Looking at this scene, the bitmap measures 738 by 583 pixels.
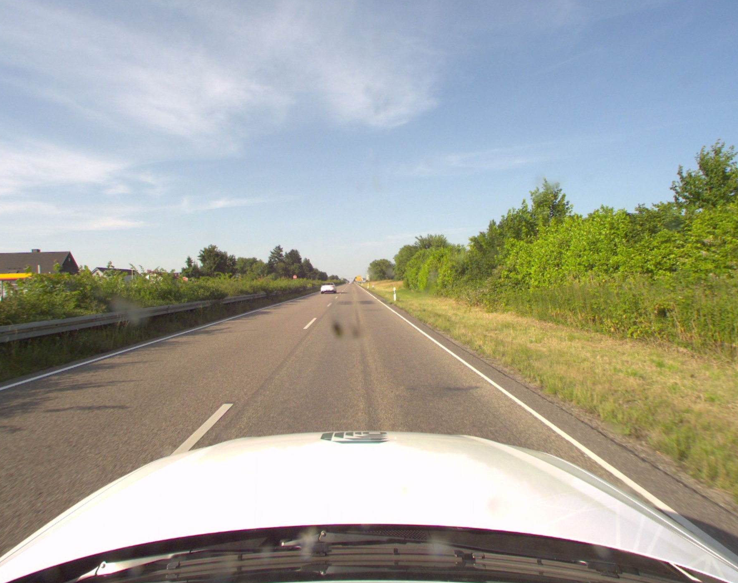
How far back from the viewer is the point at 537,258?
64.6 feet

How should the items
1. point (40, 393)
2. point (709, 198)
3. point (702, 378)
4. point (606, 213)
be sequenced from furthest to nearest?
point (606, 213) → point (709, 198) → point (702, 378) → point (40, 393)

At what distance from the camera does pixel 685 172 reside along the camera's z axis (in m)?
16.7

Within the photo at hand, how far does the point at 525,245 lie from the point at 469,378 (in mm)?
17210

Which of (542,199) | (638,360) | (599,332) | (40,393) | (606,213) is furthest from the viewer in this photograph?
(542,199)

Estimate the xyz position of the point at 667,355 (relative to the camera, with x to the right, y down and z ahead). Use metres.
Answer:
(6.15, 1.30, 8.73)

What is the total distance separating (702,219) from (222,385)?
16.3 metres

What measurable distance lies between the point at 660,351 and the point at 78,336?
13.2m

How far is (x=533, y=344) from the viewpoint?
9.73 m

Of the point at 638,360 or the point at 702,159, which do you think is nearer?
the point at 638,360

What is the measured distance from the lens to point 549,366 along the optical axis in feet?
24.7

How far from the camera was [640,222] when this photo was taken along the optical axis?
15589 mm

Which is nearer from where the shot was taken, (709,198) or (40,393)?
(40,393)

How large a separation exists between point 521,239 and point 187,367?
65.1 ft

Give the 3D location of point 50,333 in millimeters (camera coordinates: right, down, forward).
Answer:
(-6711, 865, 8163)

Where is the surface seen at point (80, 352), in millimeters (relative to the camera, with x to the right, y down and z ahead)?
(-6290, 1305, 8488)

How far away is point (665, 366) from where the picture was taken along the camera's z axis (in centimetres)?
721

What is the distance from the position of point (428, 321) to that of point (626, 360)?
797 cm

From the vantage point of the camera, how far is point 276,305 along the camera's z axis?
2640 cm

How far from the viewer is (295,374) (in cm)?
659

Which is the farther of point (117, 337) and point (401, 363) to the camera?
point (117, 337)

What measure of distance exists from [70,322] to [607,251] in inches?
689

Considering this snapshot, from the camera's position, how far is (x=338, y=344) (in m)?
9.81
